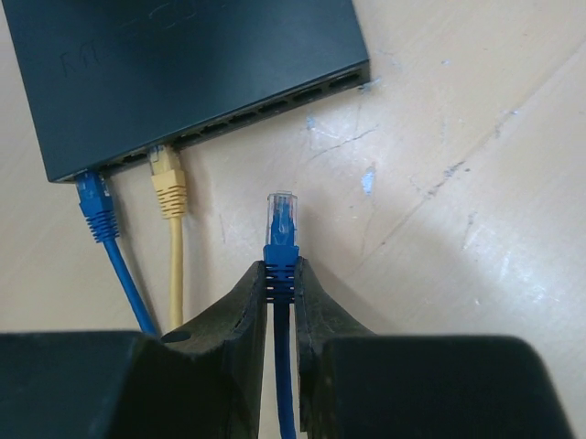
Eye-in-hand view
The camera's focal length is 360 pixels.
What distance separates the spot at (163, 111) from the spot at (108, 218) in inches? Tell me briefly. Close to 2.4 inches.
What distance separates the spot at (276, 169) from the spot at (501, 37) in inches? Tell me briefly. Close to 4.3 inches.
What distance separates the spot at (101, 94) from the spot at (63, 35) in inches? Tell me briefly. Close to 1.4 inches.
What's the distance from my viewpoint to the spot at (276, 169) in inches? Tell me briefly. Its depth is about 6.8 inches.
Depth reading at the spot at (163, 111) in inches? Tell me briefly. Somewhere near 6.1 inches.
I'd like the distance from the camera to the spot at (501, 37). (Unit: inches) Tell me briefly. 5.9 inches or so.
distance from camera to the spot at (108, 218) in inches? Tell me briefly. That's 7.0 inches.
